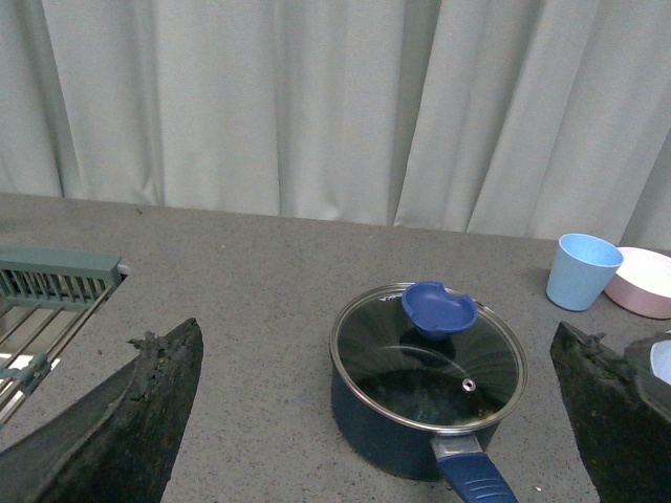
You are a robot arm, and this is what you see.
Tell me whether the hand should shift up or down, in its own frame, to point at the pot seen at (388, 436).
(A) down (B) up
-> A
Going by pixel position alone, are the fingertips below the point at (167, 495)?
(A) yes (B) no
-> B
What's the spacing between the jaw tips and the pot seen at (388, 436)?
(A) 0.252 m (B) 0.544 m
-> A
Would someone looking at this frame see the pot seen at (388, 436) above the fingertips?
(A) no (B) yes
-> A
